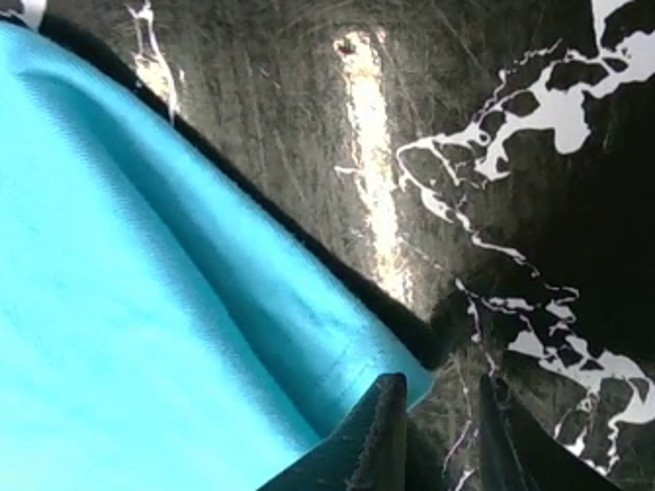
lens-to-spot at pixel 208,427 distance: 18.6 cm
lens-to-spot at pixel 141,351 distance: 18.5 cm
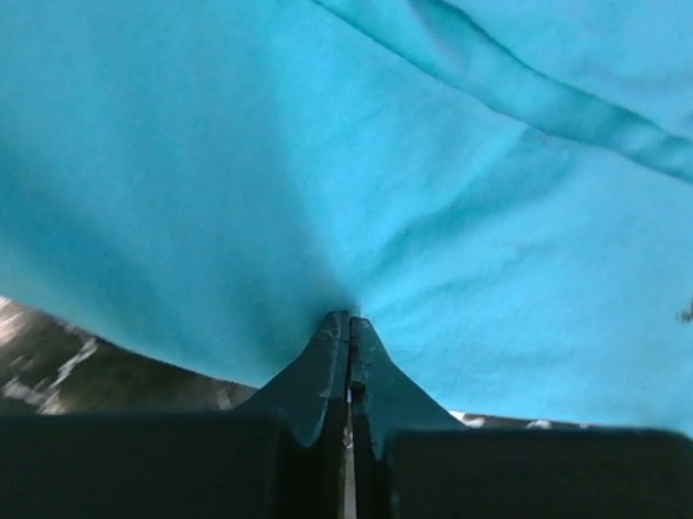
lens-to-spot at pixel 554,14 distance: 14.3 cm
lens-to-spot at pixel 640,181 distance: 17.2 cm
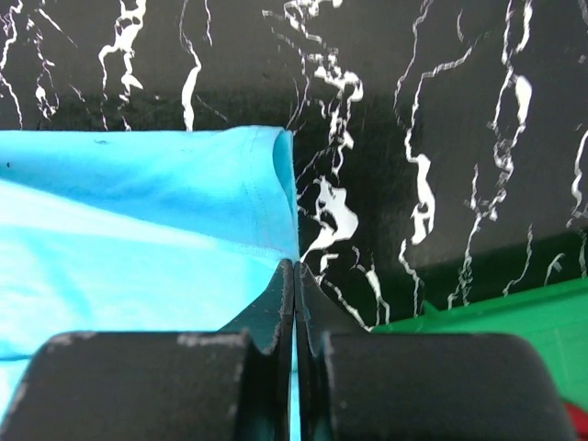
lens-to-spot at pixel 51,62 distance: 21.8 cm
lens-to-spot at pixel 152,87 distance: 21.7 cm
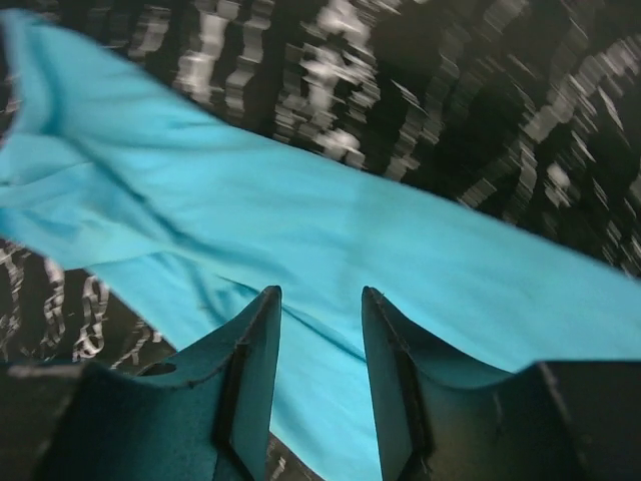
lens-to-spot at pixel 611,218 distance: 22.0 cm
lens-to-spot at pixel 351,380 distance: 27.1 cm
